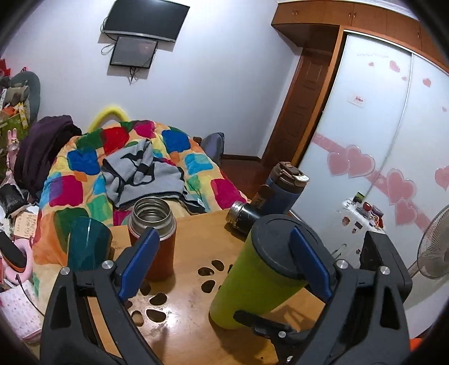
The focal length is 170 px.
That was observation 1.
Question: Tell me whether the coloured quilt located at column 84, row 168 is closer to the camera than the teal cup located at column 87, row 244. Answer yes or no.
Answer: no

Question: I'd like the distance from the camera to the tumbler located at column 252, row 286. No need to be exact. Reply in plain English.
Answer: Close to 11 cm.

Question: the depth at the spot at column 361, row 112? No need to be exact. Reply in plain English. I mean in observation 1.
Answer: Approximately 99 cm.

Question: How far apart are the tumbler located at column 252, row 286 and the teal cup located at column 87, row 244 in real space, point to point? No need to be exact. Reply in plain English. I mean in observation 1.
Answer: My estimate is 21 cm.

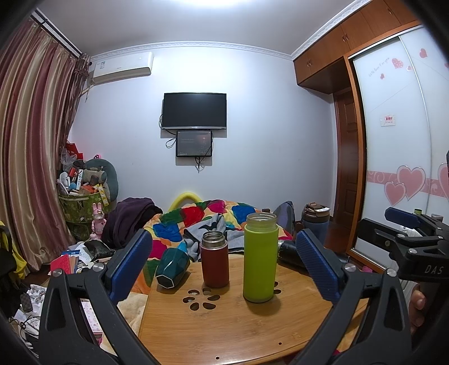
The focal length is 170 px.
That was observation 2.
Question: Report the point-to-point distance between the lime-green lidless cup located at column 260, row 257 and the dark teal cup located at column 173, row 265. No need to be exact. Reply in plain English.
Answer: It's about 20 cm.

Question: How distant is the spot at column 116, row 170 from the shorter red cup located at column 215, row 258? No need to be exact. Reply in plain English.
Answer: Roughly 196 cm.

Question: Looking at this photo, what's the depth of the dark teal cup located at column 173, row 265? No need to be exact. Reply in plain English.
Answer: Looks like 34 cm.

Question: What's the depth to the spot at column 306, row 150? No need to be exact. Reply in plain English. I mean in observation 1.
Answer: Depth: 147 cm.

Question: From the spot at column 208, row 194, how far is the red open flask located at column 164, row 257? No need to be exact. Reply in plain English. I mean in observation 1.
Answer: Best guess: 51 cm.

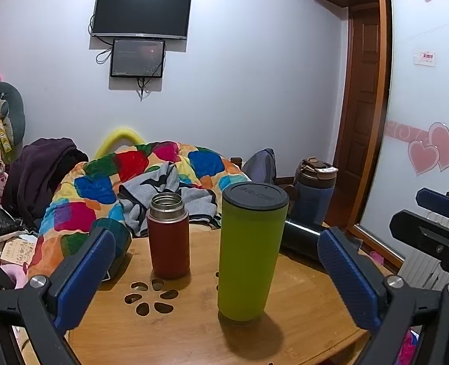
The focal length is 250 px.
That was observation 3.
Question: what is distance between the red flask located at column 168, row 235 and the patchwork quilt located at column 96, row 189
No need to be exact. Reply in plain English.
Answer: My estimate is 63 cm.

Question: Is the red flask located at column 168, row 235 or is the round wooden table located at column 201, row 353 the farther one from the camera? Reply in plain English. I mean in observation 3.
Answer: The farther one is the red flask.

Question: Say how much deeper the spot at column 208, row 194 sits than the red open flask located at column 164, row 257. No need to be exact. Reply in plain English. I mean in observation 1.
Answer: Depth difference is 51 cm.

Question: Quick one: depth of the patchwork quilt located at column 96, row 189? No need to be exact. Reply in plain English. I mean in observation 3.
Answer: 82 cm or so.

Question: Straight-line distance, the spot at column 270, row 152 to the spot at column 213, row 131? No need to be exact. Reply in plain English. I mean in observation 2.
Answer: Around 75 cm.

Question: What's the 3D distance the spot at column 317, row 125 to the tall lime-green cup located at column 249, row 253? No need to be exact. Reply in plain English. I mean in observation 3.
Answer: It's about 251 cm.

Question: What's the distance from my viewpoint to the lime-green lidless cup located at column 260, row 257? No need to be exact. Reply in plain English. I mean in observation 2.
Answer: 27 cm or so.

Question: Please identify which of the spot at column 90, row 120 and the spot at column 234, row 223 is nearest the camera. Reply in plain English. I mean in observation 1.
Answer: Looks like the spot at column 234, row 223.

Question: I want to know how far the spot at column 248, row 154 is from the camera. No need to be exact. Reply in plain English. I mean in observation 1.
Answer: 266 cm, roughly.

